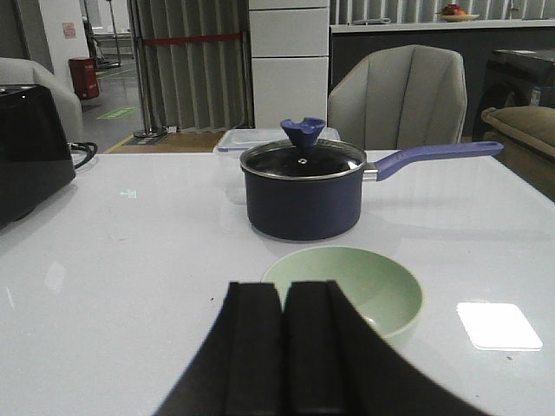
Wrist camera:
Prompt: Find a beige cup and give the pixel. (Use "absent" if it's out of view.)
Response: absent

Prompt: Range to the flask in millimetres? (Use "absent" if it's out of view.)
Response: absent

